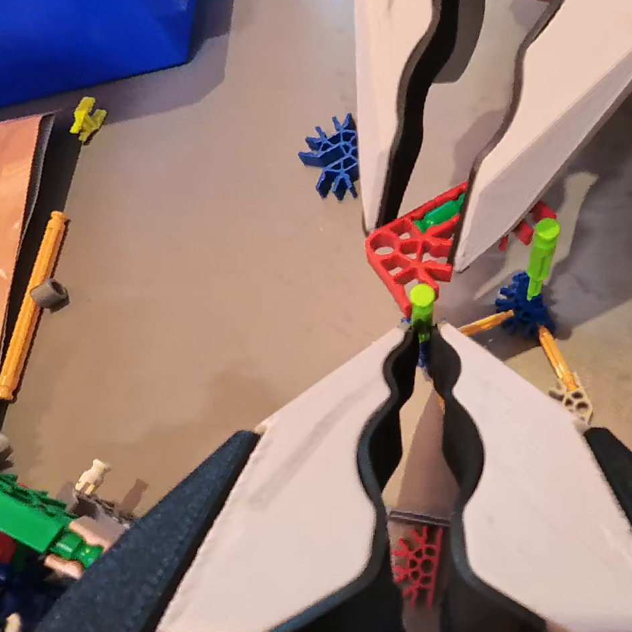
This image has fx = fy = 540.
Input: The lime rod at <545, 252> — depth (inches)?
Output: 5.4
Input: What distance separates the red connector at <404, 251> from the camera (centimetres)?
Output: 14.0
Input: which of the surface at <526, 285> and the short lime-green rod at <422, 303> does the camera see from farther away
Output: surface at <526, 285>
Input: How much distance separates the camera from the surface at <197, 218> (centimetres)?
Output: 24.9
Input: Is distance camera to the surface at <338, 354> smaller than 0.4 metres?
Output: Yes.
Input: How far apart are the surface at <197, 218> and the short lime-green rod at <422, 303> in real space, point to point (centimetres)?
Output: 14.3
